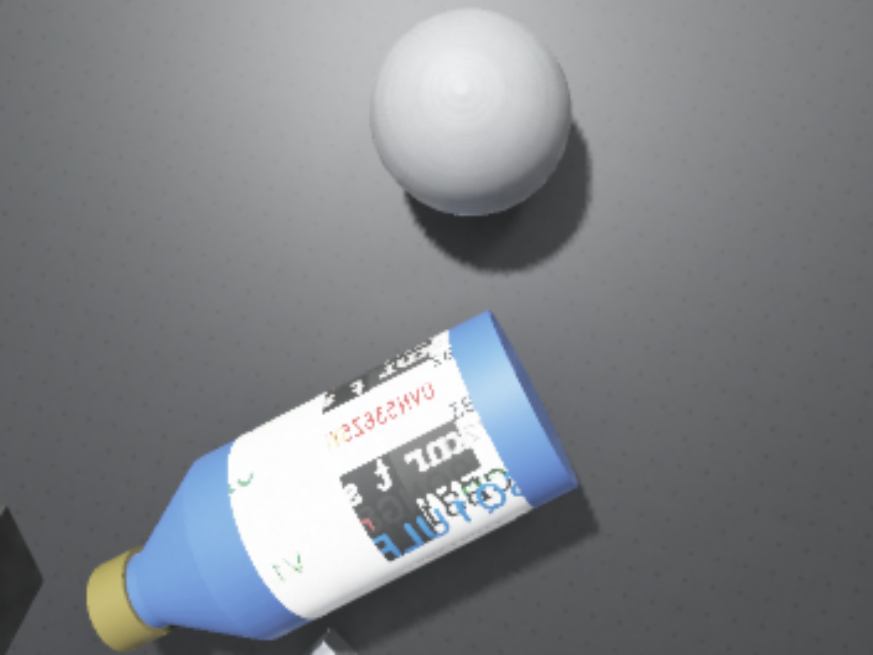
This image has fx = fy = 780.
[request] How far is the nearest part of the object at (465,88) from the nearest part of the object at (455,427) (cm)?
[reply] 3.2 cm
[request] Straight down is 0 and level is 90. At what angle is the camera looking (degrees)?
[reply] 7 degrees
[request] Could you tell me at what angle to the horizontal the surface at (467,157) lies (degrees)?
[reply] 36 degrees
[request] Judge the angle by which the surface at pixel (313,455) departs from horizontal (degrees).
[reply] 32 degrees
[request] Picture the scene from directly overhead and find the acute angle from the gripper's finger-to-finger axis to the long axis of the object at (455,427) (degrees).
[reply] 28 degrees
